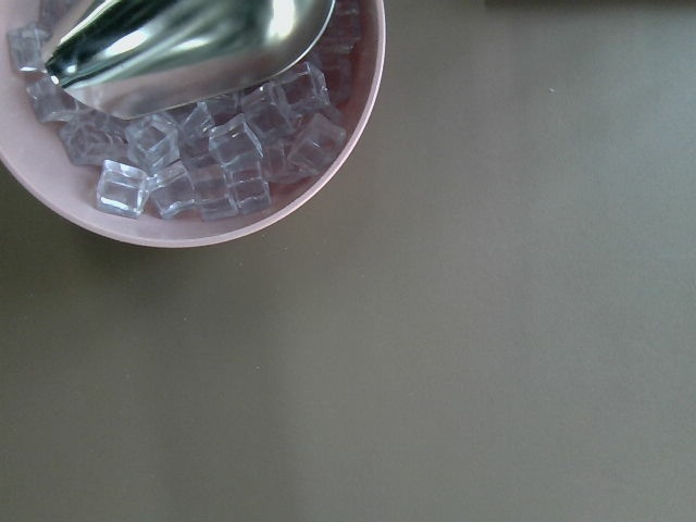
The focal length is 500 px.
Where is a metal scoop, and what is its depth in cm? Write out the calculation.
Location: (186, 44)
Endpoints: (42, 59), (300, 59)
Span in pixels = 300 - 42 = 258 px
Physical span ≈ 13.0 cm
Depth = focal length × physical span / span in pixels = 500 × 13.0 / 258 = 25.2 cm
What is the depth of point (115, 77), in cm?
25.0
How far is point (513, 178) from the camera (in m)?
0.34
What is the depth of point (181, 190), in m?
0.28
